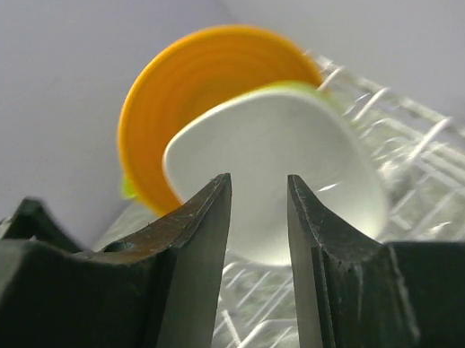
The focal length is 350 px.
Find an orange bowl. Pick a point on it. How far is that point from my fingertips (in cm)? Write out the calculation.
Where the fingertips would meet: at (257, 182), depth: about 14.9 cm
Orange bowl: at (218, 64), depth: about 20.1 cm
Forward = object depth - fingertip depth = 20.1 - 14.9 = 5.2 cm
Right of the fingertips: about -2.4 cm
Down from the fingertips: about -6.1 cm
Total distance = sqrt(forward^2 + right^2 + down^2) = sqrt(5.2^2 + (-2.4)^2 + (-6.1)^2) = 8.4 cm
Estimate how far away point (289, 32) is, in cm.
54.1
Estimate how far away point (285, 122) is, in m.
0.159
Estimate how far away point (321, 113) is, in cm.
14.7
